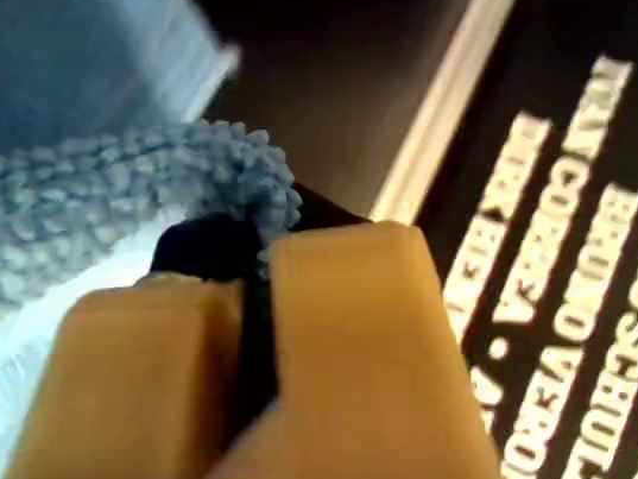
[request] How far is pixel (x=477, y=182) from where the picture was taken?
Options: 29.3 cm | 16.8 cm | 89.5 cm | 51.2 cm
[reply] 51.2 cm
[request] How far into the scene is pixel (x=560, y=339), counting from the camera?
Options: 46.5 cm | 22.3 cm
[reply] 46.5 cm
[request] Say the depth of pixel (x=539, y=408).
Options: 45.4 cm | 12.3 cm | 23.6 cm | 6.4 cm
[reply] 45.4 cm
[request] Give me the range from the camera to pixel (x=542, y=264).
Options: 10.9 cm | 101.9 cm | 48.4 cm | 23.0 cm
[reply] 48.4 cm
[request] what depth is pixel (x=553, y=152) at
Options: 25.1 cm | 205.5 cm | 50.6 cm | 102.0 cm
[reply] 50.6 cm
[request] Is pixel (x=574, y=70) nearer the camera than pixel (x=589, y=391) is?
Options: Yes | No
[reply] No
